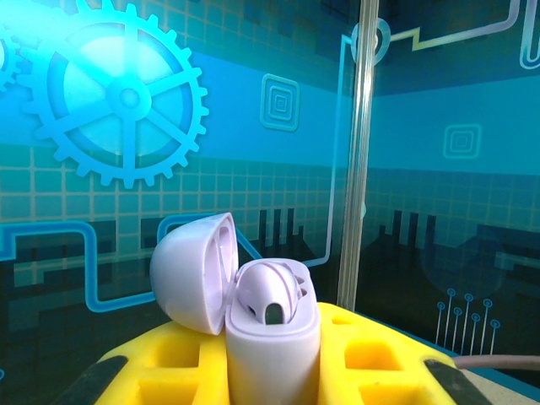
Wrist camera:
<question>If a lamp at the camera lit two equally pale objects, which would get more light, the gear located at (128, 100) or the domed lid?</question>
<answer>The domed lid</answer>
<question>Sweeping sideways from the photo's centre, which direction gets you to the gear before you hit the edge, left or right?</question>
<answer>Left</answer>
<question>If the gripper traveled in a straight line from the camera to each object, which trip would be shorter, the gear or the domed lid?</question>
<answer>The domed lid</answer>
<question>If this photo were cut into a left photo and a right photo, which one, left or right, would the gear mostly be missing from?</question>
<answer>Right</answer>
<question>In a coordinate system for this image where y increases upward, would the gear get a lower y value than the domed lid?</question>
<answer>No</answer>
